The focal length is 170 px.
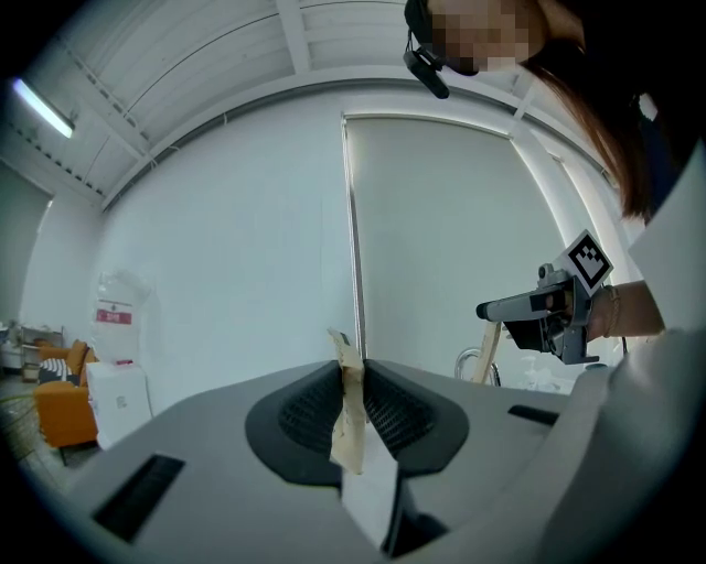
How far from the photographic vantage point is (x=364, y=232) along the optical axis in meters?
0.737

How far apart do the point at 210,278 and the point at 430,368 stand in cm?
96.3

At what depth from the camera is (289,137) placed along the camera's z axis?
749 mm

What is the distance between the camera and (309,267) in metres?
0.546

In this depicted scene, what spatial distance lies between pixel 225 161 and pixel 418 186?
3.826ft

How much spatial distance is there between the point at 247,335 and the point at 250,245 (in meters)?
0.341

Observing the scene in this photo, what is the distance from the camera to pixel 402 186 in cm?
79.7

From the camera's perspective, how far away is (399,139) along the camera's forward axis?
0.912 m

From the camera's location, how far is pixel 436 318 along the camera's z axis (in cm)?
62.3

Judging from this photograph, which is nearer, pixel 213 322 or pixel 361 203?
pixel 213 322

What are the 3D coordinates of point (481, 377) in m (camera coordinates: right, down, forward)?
(0.205, 0.154, 0.203)

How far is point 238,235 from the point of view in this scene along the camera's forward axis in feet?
1.973

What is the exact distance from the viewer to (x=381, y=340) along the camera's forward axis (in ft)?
2.029

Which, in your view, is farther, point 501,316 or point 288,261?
point 288,261

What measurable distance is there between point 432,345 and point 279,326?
574 mm

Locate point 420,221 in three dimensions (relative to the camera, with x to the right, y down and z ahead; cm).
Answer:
(32.6, -28.1, 73.7)
